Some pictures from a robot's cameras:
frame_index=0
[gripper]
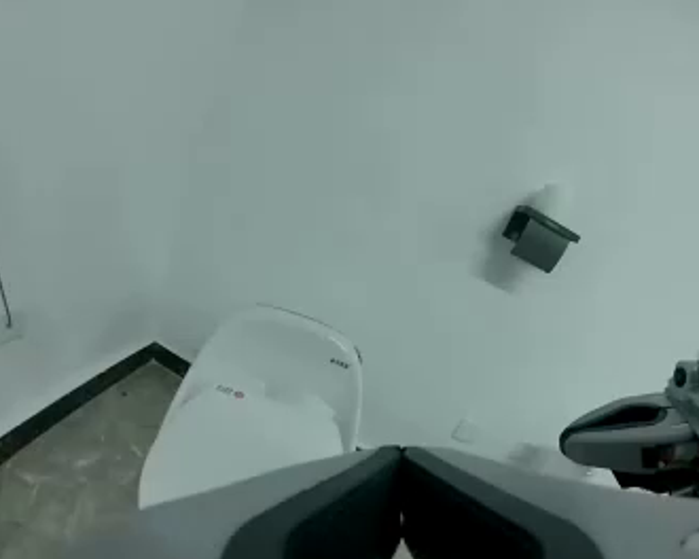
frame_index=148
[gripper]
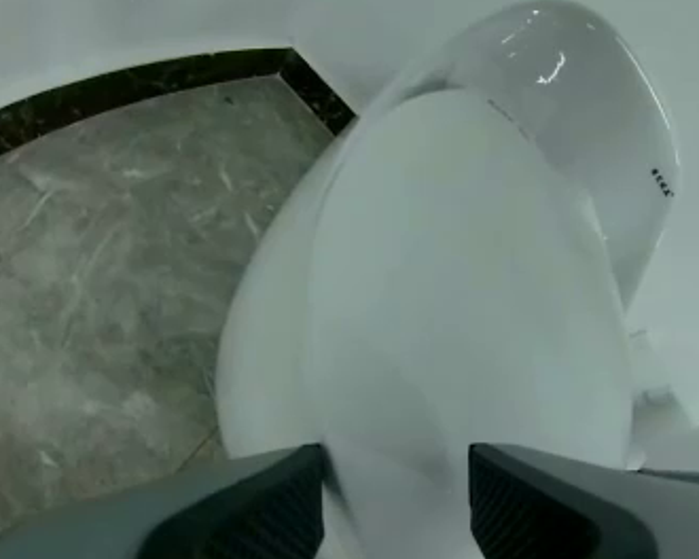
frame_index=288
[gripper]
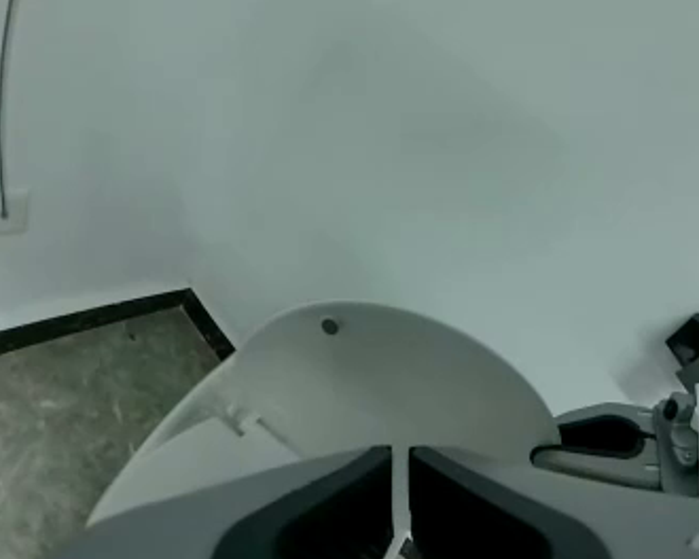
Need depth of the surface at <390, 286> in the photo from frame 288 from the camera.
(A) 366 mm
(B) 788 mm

(B) 788 mm

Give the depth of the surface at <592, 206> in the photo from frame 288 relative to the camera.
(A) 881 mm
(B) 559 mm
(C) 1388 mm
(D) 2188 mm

(B) 559 mm

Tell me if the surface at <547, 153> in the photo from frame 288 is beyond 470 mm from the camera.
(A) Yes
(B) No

(A) Yes

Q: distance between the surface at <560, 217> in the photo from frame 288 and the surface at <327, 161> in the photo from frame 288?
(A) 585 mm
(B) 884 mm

(A) 585 mm

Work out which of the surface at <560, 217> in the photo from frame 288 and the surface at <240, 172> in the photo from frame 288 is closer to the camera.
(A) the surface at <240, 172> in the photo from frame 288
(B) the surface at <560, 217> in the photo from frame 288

(B) the surface at <560, 217> in the photo from frame 288

